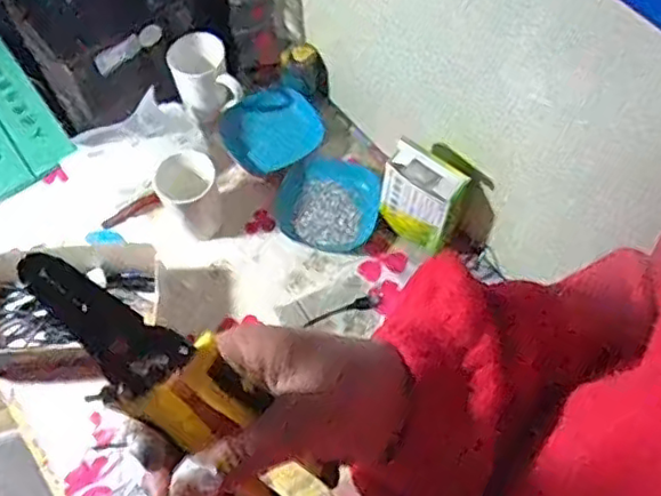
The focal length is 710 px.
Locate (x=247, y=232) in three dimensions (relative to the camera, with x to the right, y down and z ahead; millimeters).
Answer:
(-116, -21, 977)

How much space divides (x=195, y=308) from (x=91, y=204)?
20.9cm

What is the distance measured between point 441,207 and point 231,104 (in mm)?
346

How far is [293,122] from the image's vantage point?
1016 millimetres

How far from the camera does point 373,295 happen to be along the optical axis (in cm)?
91.0

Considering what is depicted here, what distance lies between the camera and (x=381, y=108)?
0.963m

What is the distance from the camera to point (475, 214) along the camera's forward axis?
927 mm

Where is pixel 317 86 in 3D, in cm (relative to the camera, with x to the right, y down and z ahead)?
(-1.8, -23.4, 102.4)

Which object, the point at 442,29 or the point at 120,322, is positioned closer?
the point at 120,322

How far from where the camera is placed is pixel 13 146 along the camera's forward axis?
1.144 metres

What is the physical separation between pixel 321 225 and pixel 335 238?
27mm

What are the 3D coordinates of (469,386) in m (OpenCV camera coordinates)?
(0.059, 0.059, 0.306)

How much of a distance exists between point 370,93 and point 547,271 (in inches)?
13.02

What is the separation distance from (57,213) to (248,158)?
0.282 meters

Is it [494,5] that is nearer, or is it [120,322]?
[120,322]

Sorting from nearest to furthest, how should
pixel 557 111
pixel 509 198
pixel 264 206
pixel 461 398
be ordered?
pixel 461 398 < pixel 557 111 < pixel 509 198 < pixel 264 206

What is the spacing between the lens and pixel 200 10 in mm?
967

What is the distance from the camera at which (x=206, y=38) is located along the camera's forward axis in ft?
3.262

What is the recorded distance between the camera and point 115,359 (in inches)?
11.09

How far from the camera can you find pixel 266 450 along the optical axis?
11.93 inches

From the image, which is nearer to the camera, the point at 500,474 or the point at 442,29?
the point at 500,474

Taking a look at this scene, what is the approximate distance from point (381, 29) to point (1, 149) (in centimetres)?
67.7

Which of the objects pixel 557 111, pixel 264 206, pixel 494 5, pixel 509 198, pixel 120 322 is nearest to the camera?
pixel 120 322
